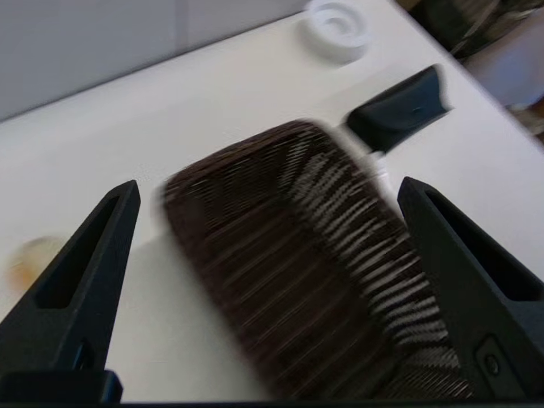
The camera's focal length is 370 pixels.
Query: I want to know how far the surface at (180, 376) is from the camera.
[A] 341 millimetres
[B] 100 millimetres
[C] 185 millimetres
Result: [A] 341 millimetres
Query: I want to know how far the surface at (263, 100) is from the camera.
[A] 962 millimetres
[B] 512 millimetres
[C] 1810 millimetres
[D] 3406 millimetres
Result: [B] 512 millimetres
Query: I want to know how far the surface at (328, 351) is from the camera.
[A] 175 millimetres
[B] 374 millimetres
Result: [B] 374 millimetres
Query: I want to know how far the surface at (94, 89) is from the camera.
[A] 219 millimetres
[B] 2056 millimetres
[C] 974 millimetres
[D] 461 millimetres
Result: [D] 461 millimetres
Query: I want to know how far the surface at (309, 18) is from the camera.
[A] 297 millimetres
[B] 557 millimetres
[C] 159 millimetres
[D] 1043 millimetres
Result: [B] 557 millimetres
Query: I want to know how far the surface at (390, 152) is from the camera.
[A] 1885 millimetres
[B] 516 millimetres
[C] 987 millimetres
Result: [B] 516 millimetres
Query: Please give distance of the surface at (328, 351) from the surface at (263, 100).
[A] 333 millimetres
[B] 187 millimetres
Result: [A] 333 millimetres
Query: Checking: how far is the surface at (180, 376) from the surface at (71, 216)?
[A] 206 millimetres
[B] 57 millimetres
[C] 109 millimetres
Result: [A] 206 millimetres
